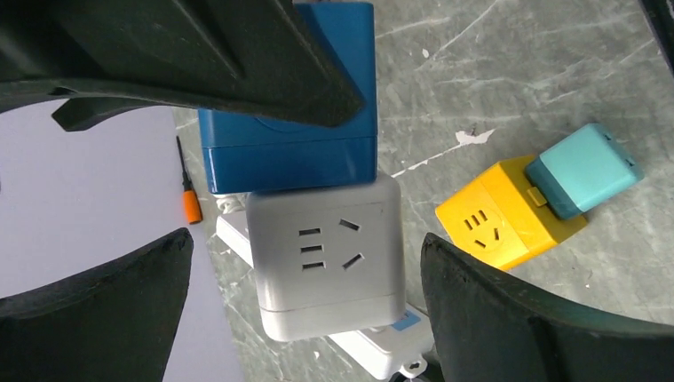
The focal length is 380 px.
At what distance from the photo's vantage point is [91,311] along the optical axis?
0.263 ft

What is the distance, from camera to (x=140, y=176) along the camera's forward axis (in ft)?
2.31

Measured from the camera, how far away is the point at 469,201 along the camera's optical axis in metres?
0.25

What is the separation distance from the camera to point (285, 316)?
5.43 inches

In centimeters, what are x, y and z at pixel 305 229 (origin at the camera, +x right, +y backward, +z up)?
(-1.1, -13.3, -1.3)

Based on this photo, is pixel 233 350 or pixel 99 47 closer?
pixel 99 47

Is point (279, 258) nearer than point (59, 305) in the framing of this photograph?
No

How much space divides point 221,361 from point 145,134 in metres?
0.46

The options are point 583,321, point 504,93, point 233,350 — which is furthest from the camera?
point 233,350

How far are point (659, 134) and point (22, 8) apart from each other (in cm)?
29.6

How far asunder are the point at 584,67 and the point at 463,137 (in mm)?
93

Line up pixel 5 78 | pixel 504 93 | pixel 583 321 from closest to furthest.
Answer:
pixel 583 321, pixel 5 78, pixel 504 93

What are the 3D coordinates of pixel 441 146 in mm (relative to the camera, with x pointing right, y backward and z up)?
(89, -331, 38)

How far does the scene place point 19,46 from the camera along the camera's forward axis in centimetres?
9.0

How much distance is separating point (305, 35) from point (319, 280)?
8.1 centimetres

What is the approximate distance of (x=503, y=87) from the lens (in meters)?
0.29

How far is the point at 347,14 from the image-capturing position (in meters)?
0.12

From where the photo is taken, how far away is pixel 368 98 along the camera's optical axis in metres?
0.13

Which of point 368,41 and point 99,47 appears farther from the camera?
point 368,41

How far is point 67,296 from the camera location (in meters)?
0.08

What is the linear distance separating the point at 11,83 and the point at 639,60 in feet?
0.96

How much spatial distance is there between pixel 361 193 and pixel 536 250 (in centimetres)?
14.7

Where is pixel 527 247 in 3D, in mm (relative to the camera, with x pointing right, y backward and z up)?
(113, -231, -34)
